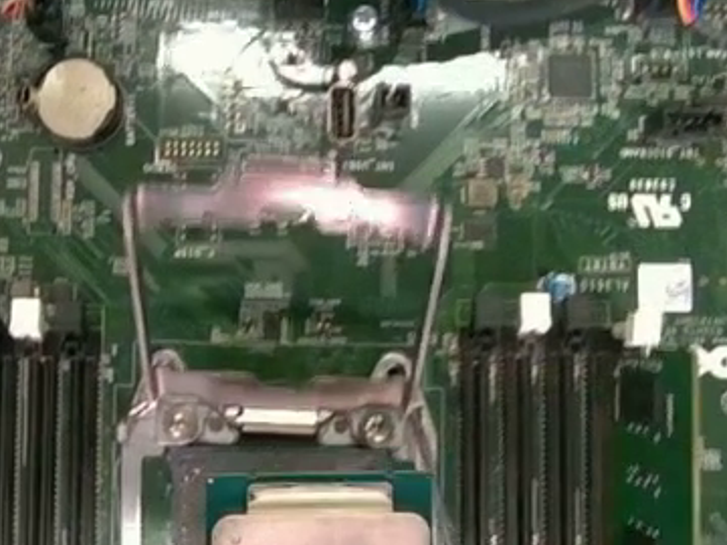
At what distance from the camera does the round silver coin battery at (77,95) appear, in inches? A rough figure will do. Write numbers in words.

Seven inches

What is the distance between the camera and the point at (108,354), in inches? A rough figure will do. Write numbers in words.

Eight inches

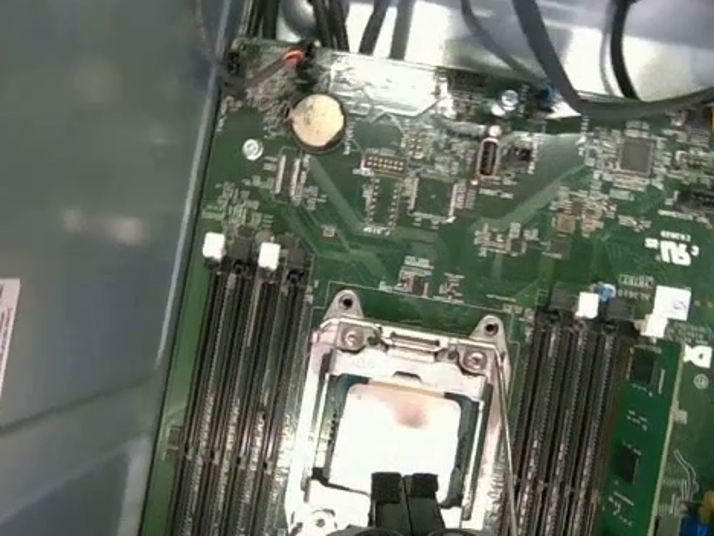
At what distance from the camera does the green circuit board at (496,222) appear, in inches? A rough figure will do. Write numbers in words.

Nine inches

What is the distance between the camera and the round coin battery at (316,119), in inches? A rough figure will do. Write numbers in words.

Nine inches

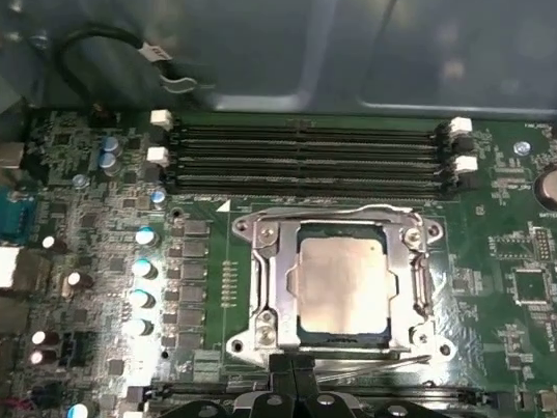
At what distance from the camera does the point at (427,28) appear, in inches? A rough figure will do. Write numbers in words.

Six inches

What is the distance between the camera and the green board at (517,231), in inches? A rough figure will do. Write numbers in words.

Eight inches

